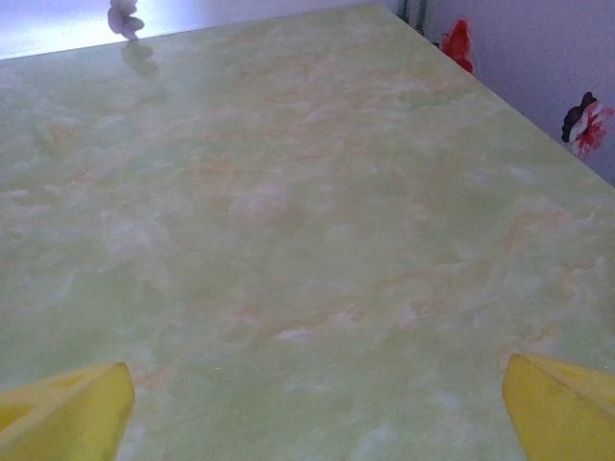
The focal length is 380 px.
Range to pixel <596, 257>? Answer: 18.9 centimetres
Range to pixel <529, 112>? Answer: 33.2 centimetres
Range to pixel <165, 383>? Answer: 15.4 centimetres
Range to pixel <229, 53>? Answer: 35.3 centimetres
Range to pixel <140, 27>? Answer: 37.7 centimetres
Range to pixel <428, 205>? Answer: 21.7 centimetres
